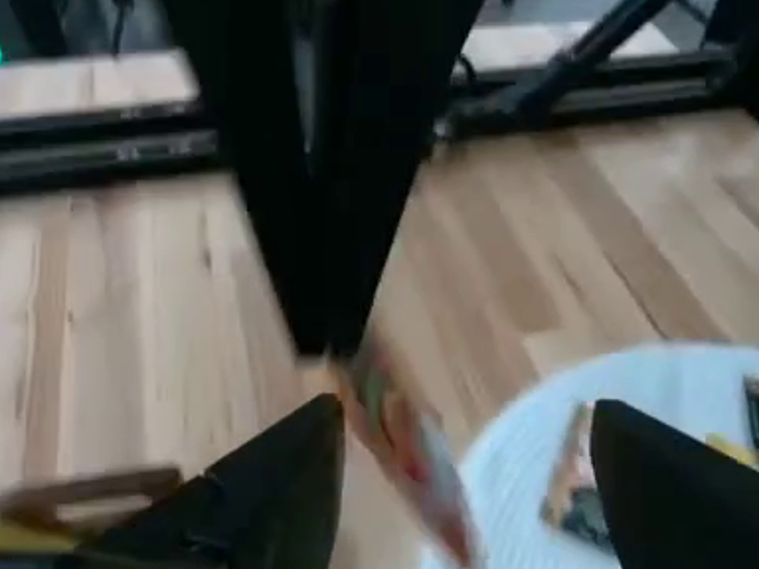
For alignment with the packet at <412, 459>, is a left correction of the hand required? yes
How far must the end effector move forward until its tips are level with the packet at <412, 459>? 0.8cm
